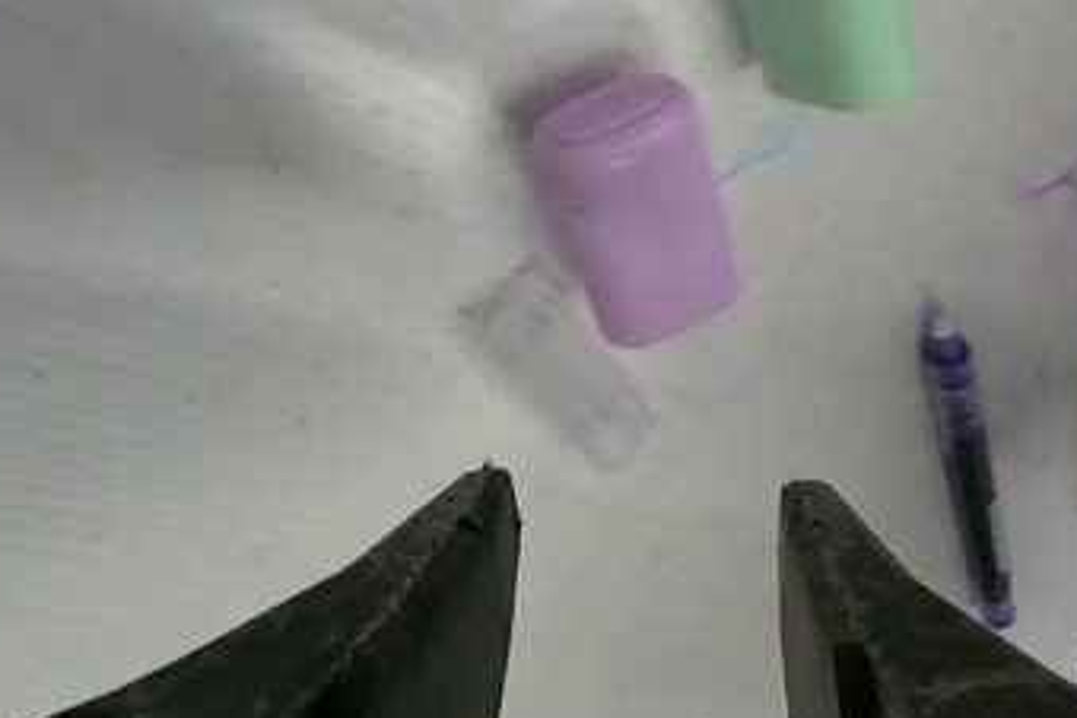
4cm wide hole, the pink highlighter seen at 624,160 pass or not
True or false?
Answer: true
For my depth test, please say which of the purple pen and the pink highlighter seen at 624,160 is the farther object.
Answer: the purple pen
